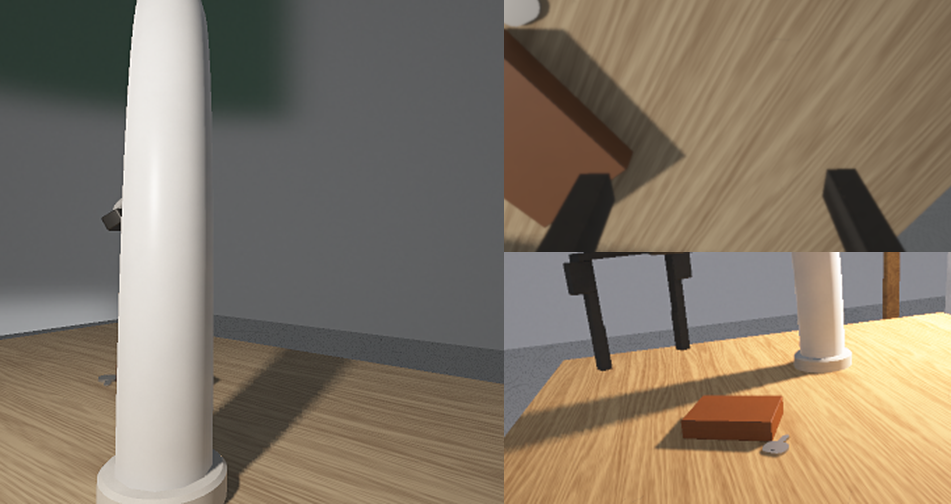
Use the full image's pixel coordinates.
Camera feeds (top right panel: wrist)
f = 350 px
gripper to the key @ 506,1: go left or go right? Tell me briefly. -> Looks like left.
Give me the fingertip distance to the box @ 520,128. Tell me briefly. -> My estimate: 0.149 m.
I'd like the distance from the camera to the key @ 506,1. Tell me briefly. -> Looks like 0.188 m.
